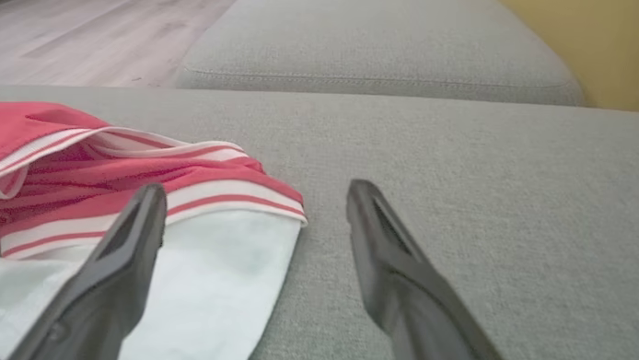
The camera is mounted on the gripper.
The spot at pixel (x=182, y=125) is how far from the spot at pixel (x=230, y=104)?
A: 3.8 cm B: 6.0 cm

B

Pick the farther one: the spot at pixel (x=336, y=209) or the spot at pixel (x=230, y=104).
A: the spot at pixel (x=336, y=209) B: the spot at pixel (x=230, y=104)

B

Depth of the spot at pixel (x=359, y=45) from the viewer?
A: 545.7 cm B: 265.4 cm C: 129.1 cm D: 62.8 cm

D

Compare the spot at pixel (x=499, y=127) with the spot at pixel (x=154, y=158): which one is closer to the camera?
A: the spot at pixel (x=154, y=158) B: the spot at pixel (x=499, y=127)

A

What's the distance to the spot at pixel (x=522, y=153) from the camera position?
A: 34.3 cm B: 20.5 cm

A

